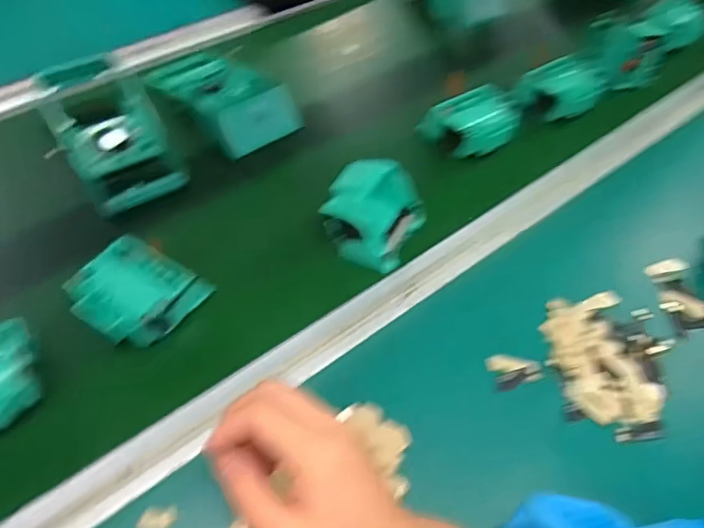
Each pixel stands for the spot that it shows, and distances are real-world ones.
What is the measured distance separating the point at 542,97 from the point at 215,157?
0.356 m

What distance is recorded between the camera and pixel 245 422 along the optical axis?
308mm

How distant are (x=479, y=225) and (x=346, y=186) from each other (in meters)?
0.138

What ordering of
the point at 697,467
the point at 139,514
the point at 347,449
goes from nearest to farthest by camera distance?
the point at 347,449, the point at 139,514, the point at 697,467

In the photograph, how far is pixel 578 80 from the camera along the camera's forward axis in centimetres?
62.9

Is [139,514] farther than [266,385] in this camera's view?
Yes

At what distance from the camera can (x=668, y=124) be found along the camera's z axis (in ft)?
2.067

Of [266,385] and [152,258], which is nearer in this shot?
[266,385]

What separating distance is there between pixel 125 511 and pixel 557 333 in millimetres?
343

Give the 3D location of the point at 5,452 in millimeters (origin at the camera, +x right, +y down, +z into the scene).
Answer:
(-240, 131, 401)

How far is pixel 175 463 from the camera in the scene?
0.385m

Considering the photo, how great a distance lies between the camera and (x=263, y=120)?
557 mm

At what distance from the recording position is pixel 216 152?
58.3 centimetres

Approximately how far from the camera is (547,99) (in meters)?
0.632

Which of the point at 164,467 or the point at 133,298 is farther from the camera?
the point at 133,298

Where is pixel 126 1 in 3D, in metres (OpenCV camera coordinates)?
(-0.339, -0.394, 0.872)

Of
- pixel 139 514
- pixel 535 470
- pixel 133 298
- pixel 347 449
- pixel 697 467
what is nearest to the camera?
pixel 347 449

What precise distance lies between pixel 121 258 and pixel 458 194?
349 millimetres

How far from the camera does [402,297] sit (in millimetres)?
493

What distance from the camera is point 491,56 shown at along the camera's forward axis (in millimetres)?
883

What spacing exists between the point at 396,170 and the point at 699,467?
0.365 metres

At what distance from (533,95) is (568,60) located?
0.247ft

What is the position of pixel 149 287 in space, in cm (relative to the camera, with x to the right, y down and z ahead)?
(-15.3, 1.8, 43.7)
